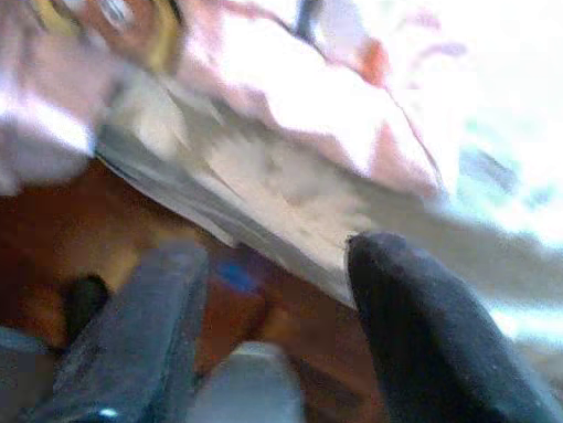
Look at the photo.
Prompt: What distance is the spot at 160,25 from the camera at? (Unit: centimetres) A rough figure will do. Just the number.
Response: 24

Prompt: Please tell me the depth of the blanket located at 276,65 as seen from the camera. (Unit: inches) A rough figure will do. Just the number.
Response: 9

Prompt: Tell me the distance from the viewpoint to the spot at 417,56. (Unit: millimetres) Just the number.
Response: 231

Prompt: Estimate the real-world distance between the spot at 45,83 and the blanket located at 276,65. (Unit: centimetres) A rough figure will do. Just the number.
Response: 14

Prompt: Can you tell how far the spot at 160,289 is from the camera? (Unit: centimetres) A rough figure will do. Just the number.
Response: 7

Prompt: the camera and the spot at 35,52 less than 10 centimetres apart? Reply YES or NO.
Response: NO.

